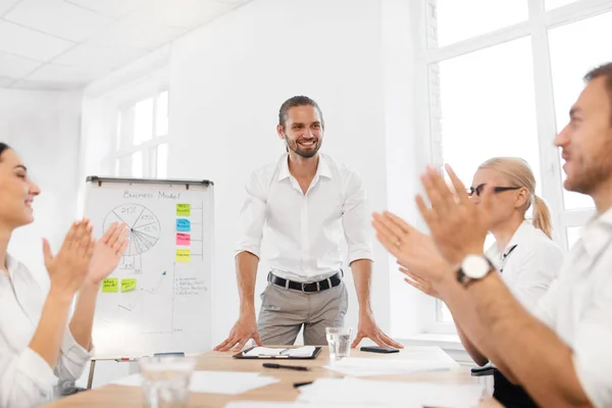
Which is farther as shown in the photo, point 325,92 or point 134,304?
point 325,92

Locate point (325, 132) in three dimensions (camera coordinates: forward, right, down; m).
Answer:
(3.29, 0.13, -0.46)

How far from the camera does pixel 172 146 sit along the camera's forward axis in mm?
4422

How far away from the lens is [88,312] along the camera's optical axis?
1.44 m

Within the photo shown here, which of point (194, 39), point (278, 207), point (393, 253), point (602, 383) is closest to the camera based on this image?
point (602, 383)

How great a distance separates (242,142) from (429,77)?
141 cm

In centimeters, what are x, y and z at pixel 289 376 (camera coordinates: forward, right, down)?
(117, -4, 39)

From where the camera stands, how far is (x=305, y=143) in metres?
2.44

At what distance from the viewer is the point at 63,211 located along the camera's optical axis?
5473mm

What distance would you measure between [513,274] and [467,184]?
1.67 m

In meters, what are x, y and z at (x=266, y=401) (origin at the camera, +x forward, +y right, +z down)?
(0.93, -0.07, 0.36)

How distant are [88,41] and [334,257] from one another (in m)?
3.16

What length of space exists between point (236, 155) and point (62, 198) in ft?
8.74

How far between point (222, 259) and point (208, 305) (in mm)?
1110

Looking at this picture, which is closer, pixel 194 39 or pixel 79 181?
pixel 194 39

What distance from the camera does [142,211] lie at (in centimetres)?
280

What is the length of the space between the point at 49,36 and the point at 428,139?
3.17m

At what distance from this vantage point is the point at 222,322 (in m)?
3.80

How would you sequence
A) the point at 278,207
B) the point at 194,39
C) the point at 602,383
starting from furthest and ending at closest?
1. the point at 194,39
2. the point at 278,207
3. the point at 602,383

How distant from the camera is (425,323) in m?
3.13

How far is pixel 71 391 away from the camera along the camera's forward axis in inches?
115

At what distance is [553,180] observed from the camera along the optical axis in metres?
2.73
